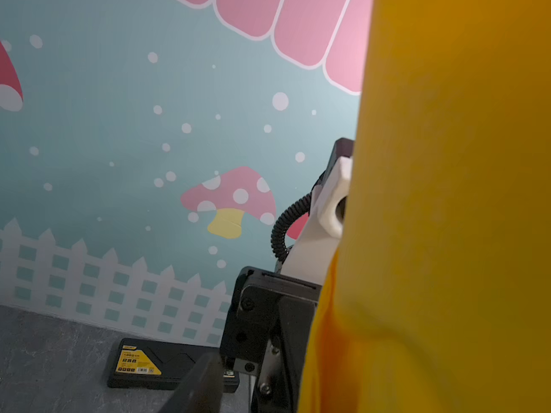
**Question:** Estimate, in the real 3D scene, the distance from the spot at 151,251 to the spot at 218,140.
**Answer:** 27.4 centimeters

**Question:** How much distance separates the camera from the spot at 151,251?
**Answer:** 63.6 centimeters

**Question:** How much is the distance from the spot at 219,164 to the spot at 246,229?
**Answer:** 14.6 centimeters

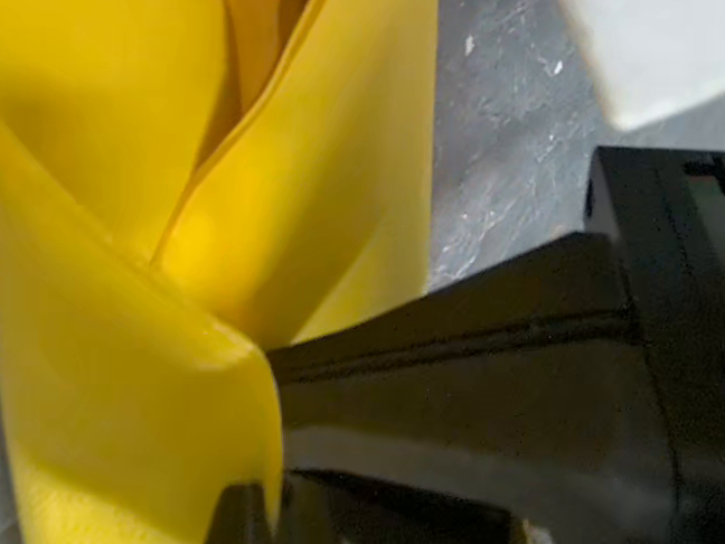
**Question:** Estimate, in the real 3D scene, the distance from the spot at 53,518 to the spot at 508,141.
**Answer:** 15.0 centimeters

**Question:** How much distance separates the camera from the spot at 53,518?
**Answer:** 11.6 centimeters

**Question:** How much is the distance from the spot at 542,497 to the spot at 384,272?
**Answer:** 5.9 centimeters

